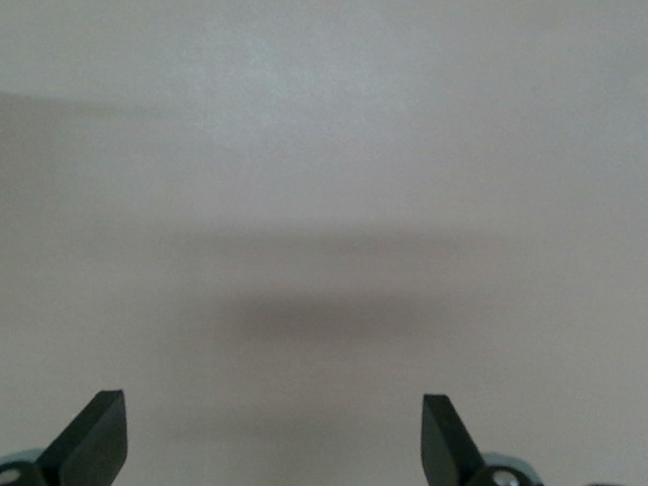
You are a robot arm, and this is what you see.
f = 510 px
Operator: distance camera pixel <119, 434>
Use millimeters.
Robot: 147
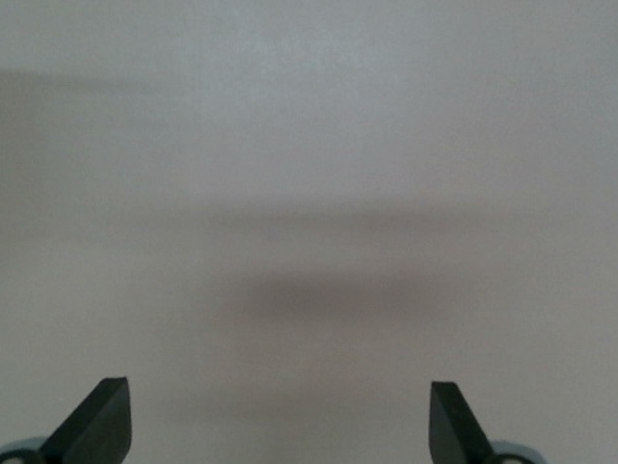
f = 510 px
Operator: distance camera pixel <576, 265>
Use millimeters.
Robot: 556
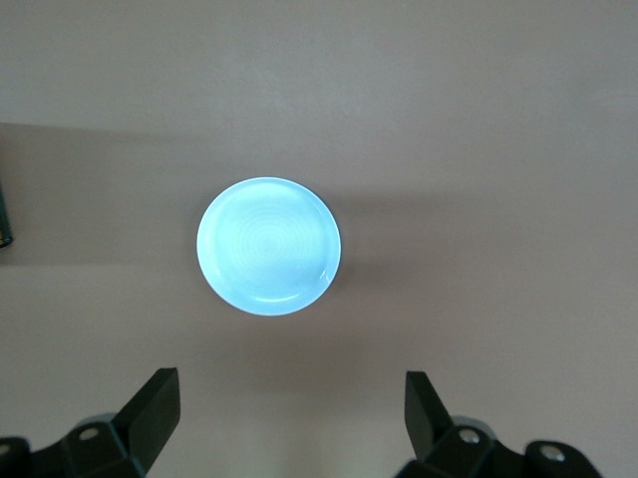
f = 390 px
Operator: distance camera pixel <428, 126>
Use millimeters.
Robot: 482
